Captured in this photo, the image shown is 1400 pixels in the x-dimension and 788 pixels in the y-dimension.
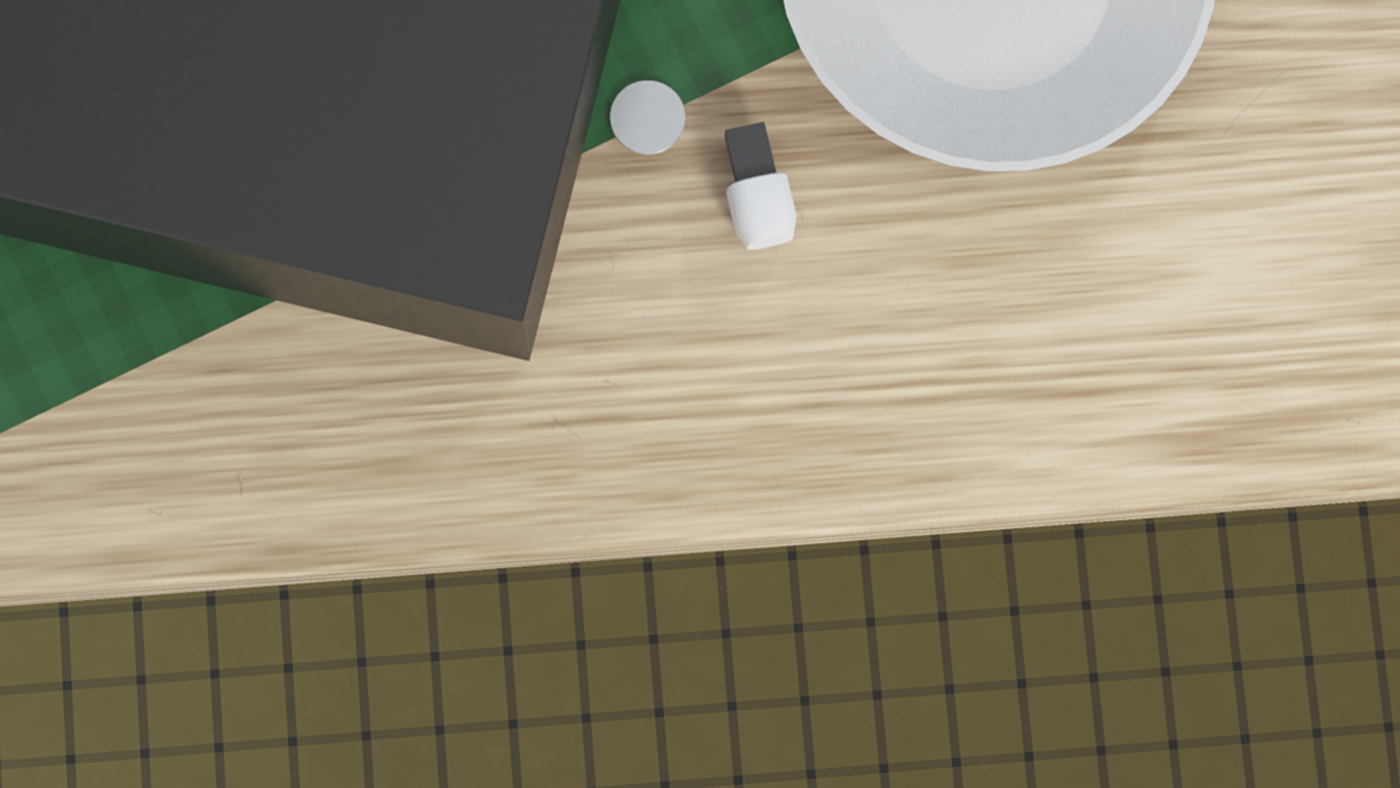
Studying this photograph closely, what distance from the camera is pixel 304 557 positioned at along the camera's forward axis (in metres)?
0.893

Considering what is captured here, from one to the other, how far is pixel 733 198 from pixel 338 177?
133 millimetres

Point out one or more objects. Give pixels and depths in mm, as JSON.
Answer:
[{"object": "plug", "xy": [758, 190], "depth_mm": 896}]

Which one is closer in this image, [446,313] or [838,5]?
[446,313]

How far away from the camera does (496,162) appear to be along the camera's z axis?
0.840 meters

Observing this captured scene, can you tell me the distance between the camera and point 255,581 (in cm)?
90.1

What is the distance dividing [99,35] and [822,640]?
2.739 ft

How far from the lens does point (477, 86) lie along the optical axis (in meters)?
0.844

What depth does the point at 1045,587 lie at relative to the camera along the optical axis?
1609 millimetres

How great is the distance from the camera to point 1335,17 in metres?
0.931

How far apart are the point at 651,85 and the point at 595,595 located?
0.717m

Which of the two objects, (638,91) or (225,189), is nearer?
(225,189)

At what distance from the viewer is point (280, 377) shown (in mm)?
901

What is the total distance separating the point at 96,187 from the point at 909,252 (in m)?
0.260

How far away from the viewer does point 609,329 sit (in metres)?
0.907

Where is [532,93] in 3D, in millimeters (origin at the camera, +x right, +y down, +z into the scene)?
(-50, -90, 844)

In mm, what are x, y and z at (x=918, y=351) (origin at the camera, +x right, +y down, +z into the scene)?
(71, -14, 909)
